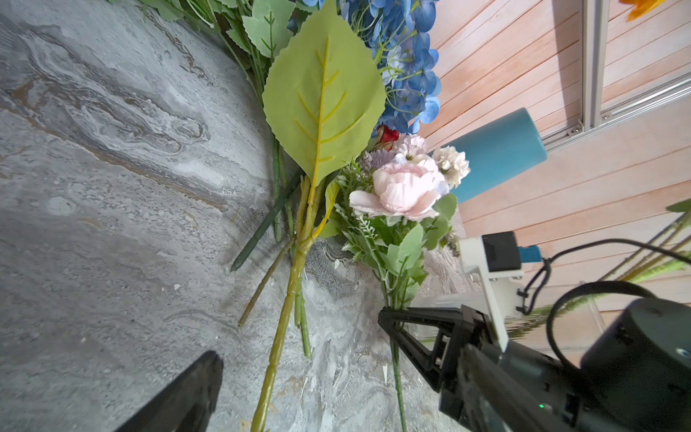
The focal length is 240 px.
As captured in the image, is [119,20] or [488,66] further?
[488,66]

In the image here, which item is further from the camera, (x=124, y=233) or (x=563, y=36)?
(x=563, y=36)

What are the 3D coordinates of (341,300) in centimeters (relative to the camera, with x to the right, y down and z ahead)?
(0.3, 7.9, 26.5)

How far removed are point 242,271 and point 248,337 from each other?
0.151 feet

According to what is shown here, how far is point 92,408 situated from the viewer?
117 mm

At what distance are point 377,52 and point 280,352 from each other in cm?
26.3

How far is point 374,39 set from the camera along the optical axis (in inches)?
9.48

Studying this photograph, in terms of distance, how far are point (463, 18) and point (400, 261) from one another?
49.1 centimetres

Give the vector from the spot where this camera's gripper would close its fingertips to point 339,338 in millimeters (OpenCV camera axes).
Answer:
(2, 60, 153)

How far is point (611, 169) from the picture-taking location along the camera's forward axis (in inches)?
25.30

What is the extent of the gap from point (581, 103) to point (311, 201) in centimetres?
80.8

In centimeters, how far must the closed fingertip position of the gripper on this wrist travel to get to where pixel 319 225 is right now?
11.5

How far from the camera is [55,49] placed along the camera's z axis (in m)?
0.150

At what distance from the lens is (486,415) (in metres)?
0.079

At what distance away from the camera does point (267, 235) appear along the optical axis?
0.221 meters

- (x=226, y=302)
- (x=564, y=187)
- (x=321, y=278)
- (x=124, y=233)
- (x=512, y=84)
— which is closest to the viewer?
(x=124, y=233)

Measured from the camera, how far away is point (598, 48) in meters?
0.472

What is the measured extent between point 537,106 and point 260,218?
78.8 centimetres

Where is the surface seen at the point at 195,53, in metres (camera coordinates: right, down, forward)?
(-0.133, -0.147, 0.225)

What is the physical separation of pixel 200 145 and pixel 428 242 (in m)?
0.212

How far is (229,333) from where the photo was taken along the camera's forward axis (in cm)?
17.3

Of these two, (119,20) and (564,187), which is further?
(564,187)

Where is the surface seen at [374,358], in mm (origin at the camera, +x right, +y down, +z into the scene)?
(40, 144, 276)

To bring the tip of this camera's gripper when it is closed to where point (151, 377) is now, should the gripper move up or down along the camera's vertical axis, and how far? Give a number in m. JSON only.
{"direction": "down", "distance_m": 0.030}

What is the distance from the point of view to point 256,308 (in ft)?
0.634

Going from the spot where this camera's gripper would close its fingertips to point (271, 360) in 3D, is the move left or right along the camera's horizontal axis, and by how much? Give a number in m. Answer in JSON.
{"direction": "left", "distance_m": 0.044}

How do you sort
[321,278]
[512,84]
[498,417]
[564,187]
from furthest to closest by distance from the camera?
1. [564,187]
2. [512,84]
3. [321,278]
4. [498,417]
